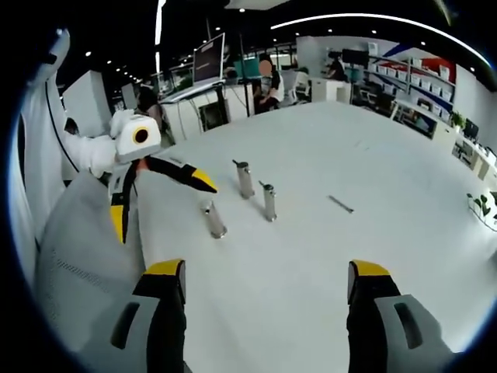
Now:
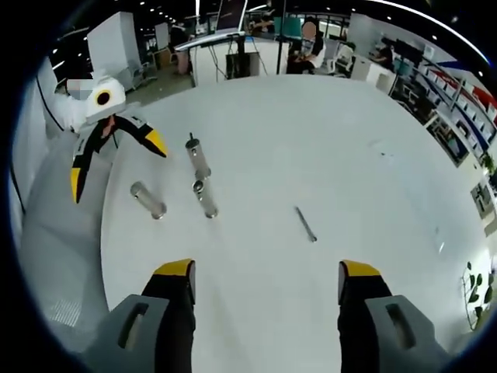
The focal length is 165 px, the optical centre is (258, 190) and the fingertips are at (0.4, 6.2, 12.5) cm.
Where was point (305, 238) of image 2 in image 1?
[346, 212]
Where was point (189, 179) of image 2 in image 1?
[236, 200]
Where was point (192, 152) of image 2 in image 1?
[243, 172]
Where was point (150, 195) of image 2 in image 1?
[216, 212]
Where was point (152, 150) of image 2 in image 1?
[198, 188]
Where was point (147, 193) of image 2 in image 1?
[214, 210]
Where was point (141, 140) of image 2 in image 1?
[184, 179]
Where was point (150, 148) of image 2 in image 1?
[196, 186]
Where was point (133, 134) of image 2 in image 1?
[172, 175]
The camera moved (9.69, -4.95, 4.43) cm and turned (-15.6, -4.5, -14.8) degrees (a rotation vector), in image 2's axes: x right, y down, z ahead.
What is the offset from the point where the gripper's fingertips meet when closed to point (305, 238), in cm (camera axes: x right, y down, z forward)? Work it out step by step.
Match in image 1: (346, 212)
Lens distortion: too large to triangulate
Depth by eye ~ 19.2 cm
Right of the camera ~ 5.8 cm
Down from the camera ~ 5.9 cm
Offset = (right, down, depth) - fingertips = (5.8, 5.9, 19.2) - (0.4, 6.2, 12.5) = (5.4, -0.3, 6.7) cm
Between the fingers? no
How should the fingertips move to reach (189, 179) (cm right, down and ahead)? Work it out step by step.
Match in image 1: (236, 200)
Lens distortion: too large to triangulate
Depth by eye ~ 23.8 cm
Right of the camera ~ -10.7 cm
Down from the camera ~ -1.6 cm
Offset = (right, down, depth) - fingertips = (-10.7, -1.6, 23.8) - (0.4, 6.2, 12.5) = (-11.1, -7.8, 11.3) cm
Between the fingers? no
